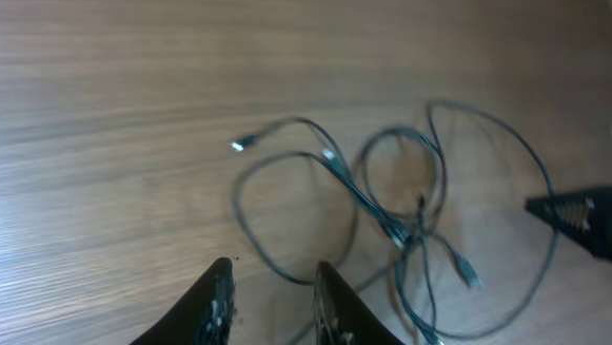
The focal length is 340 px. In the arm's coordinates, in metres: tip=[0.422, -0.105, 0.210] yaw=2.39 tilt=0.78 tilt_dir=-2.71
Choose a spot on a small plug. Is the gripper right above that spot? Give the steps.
Small plug: at (242, 142)
Going straight down, the gripper lands at: (185, 254)
Error right in the image ~ 0.047 m
Error up in the image ~ 0.107 m
Image right, in the arm's axes = (cos(yaw), sin(yaw)) = (cos(2.39), sin(2.39)) = (-0.731, 0.683)
Image up, in the arm's axes = (-sin(yaw), cos(yaw)) = (-0.683, -0.731)
Move = error right * image right + error up * image up = 0.047 * (-0.731, 0.683) + 0.107 * (-0.683, -0.731) = (-0.107, -0.046) m
Goal = tip + move = (0.422, -0.105) + (-0.107, -0.046) = (0.315, -0.151) m
Distance to move = sqrt((-0.107)**2 + (-0.046)**2) = 0.116 m
Lined up (within 0.02 m)? 0.116 >= 0.02, so no
